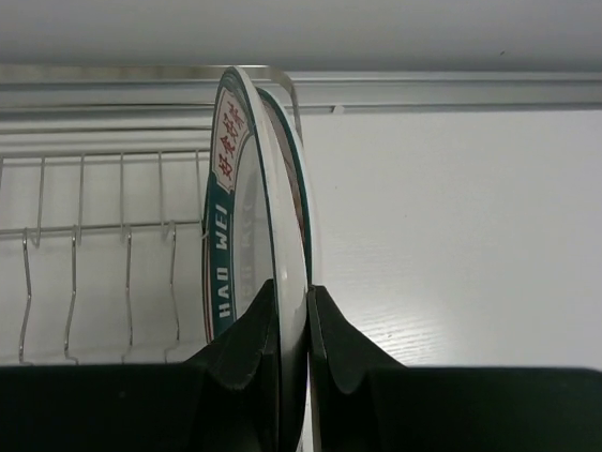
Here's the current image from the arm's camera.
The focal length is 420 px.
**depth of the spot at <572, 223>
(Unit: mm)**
Somewhere near 423 mm.

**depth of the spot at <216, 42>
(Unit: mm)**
Somewhere near 399 mm.

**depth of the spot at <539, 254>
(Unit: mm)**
Somewhere near 406 mm.

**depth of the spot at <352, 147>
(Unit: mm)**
Somewhere near 405 mm.

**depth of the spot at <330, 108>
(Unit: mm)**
Somewhere near 417 mm.

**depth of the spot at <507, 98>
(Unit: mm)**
Somewhere near 455 mm.

